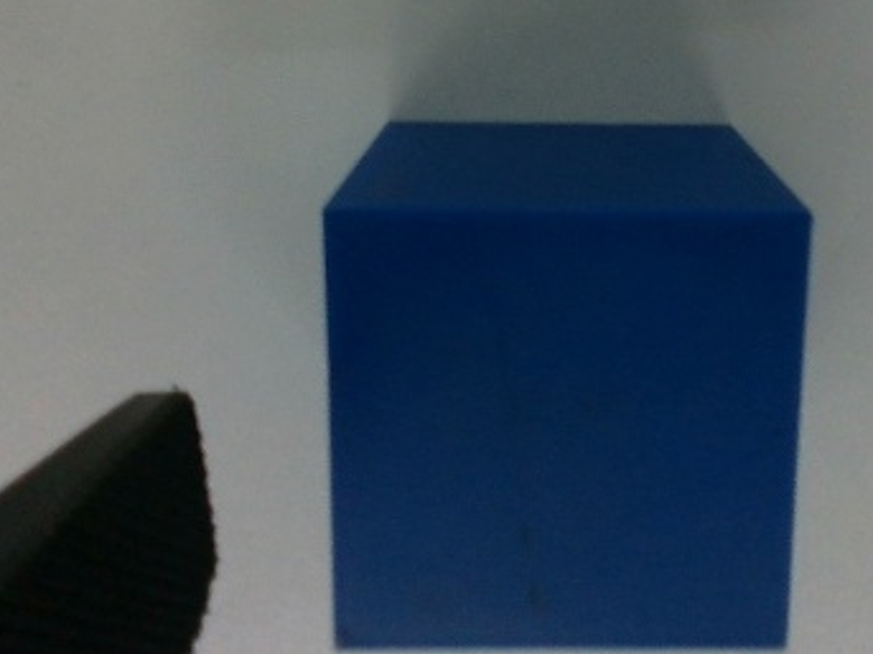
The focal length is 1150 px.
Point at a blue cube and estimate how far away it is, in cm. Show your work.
Location: (563, 408)
Endpoints: (332, 384), (797, 384)
Span in the image = 797 − 332 = 465 px
Real span ≈ 5.2 cm
Distance = focal length × real span / span in the image = 1150 × 5.2 / 465 = 12.9 cm
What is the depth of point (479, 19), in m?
0.157
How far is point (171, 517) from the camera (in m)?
0.111
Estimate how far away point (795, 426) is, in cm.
13.0
